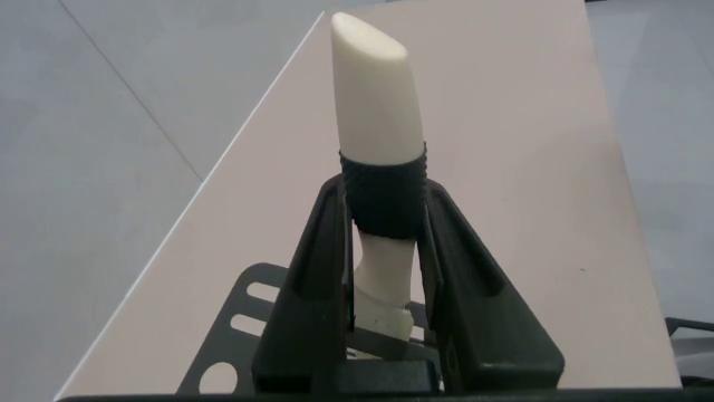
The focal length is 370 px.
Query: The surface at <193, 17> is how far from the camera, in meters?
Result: 0.551 meters
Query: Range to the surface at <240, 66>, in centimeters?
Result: 66.4 centimeters
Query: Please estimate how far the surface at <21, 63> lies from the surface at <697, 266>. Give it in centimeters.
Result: 165.3 centimeters
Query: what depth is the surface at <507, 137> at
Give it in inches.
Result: 19.8 inches
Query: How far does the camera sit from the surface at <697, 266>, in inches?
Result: 44.4 inches
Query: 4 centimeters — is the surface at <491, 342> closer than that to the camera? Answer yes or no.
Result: No
